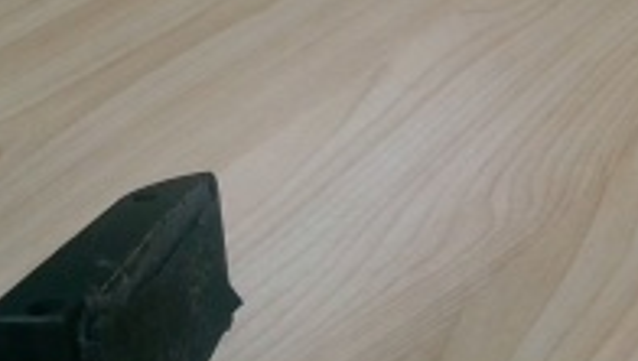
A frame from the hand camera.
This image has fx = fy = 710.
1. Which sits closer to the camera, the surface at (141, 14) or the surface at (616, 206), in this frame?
surface at (616, 206)
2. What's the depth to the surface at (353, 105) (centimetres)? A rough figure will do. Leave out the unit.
29
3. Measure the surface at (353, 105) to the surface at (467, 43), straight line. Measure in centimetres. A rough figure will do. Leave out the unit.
6
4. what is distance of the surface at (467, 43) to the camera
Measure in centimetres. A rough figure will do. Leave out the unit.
30
